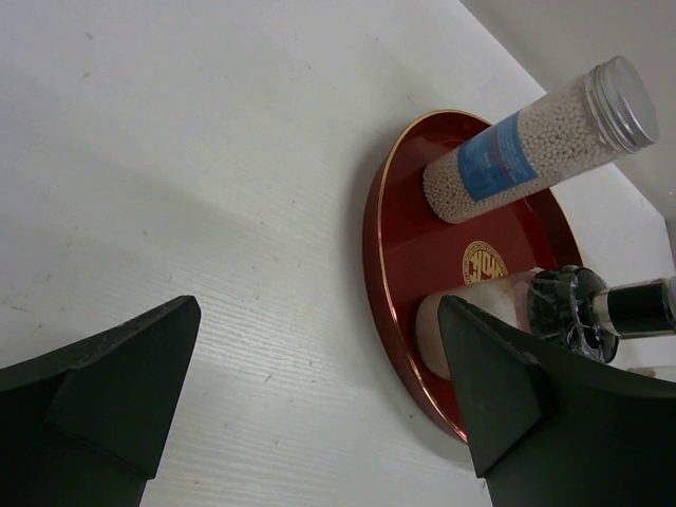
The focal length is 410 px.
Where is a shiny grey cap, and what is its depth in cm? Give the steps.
Location: (625, 108)
Edges: (602, 64), (643, 147)
Size in pixels = √((643 − 602)² + (147 − 64)²) = 93 px
Actual size ≈ 5.4 cm
Depth = focal length × actual size ÷ size in pixels = 410 × 5.4 ÷ 93 = 23.8 cm
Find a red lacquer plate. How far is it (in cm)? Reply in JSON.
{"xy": [418, 256], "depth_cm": 31.8}
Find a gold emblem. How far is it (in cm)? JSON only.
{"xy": [482, 261], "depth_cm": 36.8}
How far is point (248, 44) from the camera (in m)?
0.277
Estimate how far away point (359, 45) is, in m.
0.348
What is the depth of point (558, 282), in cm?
22.0
